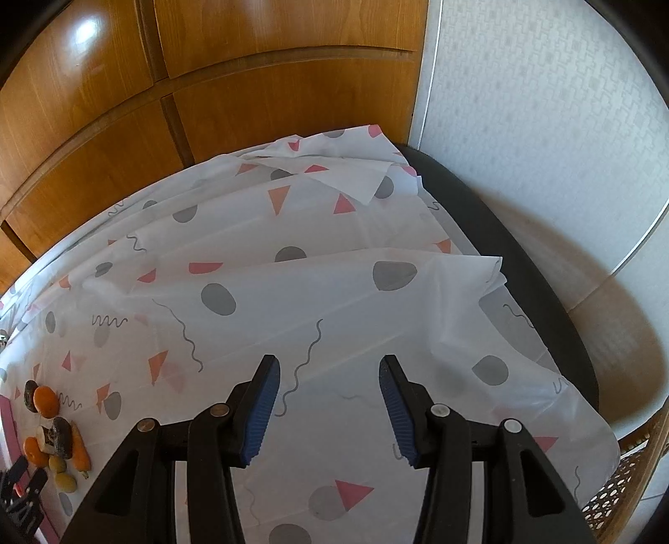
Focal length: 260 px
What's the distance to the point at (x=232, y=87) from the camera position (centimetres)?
23.6cm.
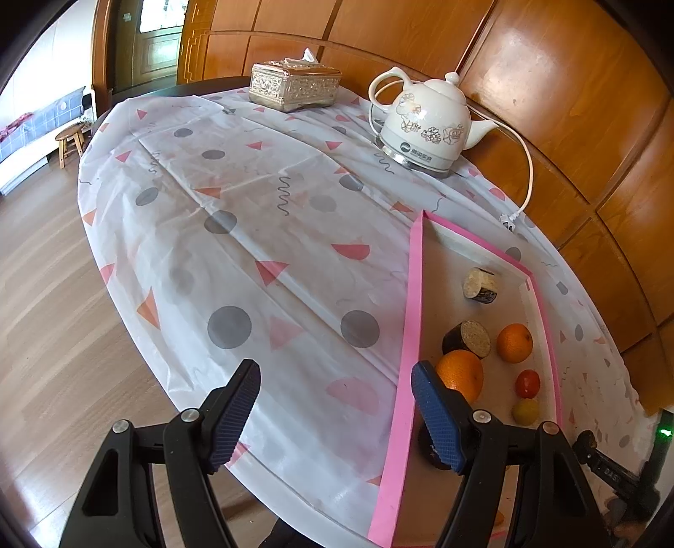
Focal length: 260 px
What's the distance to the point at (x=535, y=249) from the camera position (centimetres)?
38.9cm.
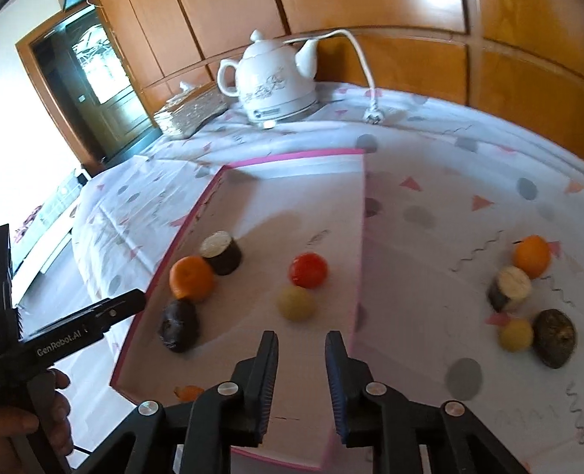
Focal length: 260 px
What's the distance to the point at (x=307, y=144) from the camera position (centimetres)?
35.9cm.
